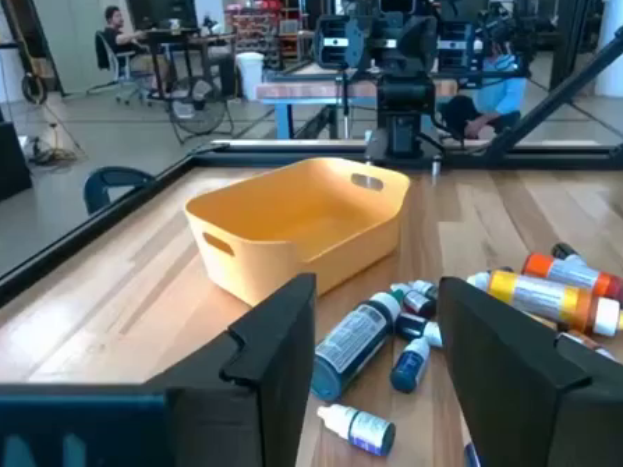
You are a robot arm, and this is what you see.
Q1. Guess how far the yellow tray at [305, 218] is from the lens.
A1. 57.3 centimeters

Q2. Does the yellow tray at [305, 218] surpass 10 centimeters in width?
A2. Yes

